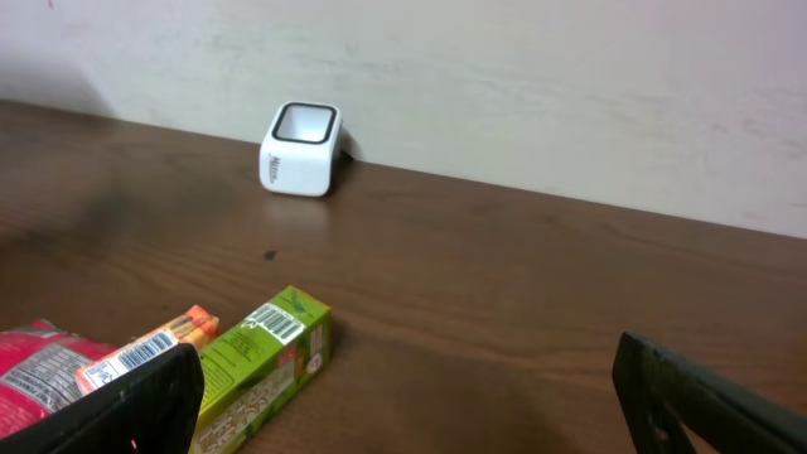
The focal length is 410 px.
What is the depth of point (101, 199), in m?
0.455
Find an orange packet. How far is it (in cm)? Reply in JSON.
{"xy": [192, 328], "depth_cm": 24.1}
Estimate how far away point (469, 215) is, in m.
0.506
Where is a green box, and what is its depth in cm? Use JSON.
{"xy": [265, 358], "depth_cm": 22.1}
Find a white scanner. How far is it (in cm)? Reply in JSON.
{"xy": [300, 140], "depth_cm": 48.6}
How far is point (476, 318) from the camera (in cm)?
35.0
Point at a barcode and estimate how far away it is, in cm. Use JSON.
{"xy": [275, 320], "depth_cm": 24.5}
